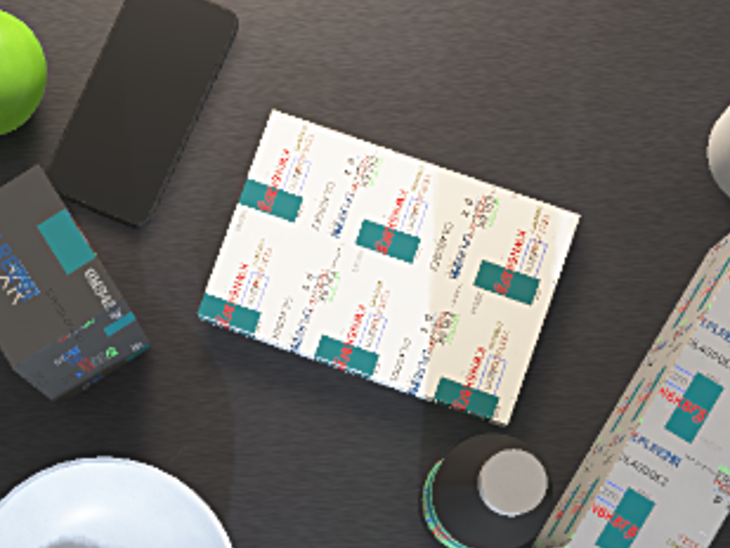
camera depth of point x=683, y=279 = 115 cm
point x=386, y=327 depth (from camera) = 112 cm
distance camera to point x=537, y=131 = 117 cm
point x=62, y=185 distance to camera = 114 cm
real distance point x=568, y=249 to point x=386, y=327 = 11 cm
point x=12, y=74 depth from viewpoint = 110 cm
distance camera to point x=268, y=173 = 114 cm
